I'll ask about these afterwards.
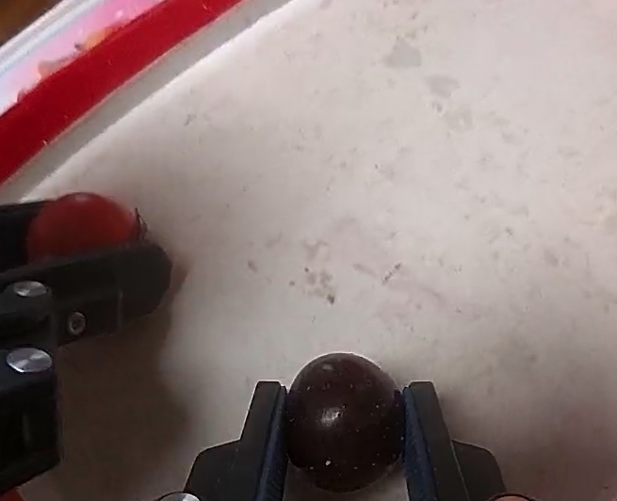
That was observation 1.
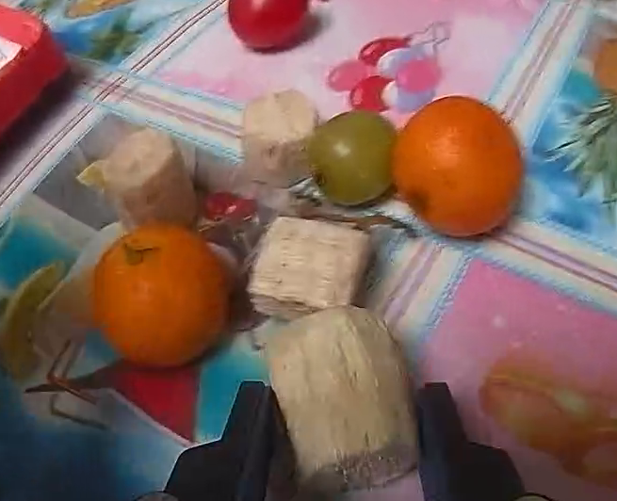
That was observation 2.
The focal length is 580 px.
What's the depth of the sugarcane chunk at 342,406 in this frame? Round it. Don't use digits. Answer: eleven centimetres
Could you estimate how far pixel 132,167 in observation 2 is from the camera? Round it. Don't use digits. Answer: fifteen centimetres
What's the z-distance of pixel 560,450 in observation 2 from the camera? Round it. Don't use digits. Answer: twelve centimetres
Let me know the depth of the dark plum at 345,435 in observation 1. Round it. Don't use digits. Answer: ten centimetres
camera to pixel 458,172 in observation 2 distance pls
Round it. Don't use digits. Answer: thirteen centimetres
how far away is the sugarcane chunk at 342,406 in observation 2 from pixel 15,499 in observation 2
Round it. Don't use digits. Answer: nine centimetres
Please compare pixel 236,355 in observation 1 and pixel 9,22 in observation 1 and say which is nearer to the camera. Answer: pixel 236,355 in observation 1
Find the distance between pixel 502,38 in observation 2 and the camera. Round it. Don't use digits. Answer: twenty centimetres
